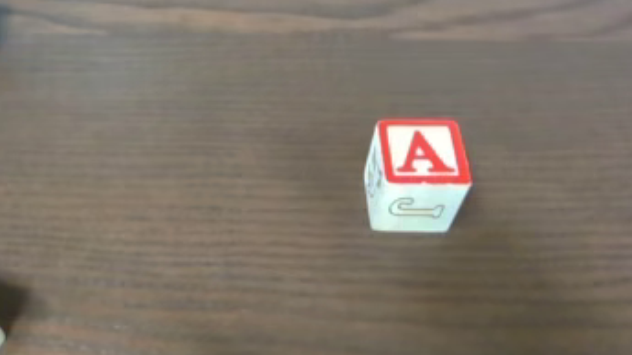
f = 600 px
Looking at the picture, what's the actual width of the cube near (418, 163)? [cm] 4
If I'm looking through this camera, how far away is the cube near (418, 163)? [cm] 21
